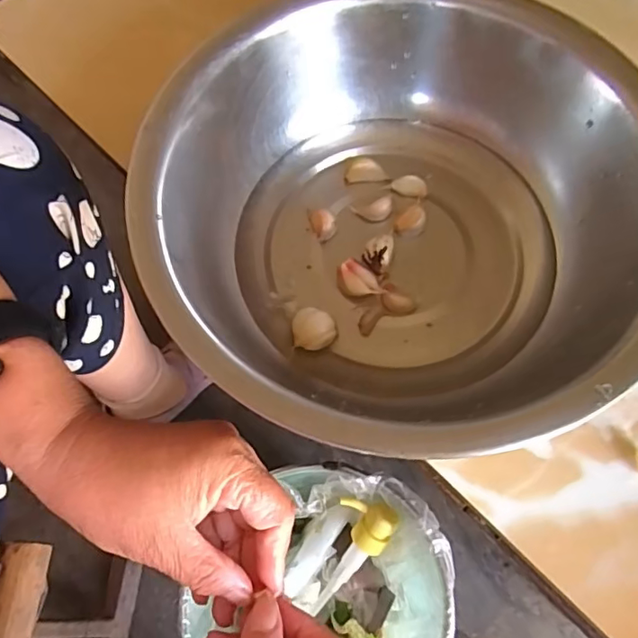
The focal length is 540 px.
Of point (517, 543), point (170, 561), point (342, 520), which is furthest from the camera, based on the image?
point (342, 520)

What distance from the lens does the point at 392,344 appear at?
33.7 centimetres

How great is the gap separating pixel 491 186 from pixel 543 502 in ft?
0.657

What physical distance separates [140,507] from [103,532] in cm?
1.9

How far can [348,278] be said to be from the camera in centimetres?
34.1

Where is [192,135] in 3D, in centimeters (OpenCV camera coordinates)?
(-7.3, -10.6, 32.1)

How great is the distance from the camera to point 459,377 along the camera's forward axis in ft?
1.032

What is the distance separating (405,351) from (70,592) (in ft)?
1.769

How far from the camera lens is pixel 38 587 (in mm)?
410

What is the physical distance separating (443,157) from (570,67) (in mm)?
89

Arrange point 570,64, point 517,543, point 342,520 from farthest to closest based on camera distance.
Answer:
1. point 342,520
2. point 570,64
3. point 517,543

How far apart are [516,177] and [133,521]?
0.992ft

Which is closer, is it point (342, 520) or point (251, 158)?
point (251, 158)

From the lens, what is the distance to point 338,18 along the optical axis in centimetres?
34.9

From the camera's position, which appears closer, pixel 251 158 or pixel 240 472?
pixel 240 472

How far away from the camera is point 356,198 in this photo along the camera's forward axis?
1.219 ft

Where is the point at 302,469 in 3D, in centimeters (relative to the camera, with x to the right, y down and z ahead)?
(-1.4, 13.1, 46.4)

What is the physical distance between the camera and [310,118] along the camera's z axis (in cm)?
37.7

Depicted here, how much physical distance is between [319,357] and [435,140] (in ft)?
0.568

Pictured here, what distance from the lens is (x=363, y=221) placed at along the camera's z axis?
36.8cm

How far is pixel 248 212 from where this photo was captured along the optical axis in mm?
363

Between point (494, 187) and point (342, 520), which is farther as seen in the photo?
point (342, 520)

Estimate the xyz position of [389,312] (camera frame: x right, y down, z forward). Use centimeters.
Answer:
(4.4, -0.3, 34.2)
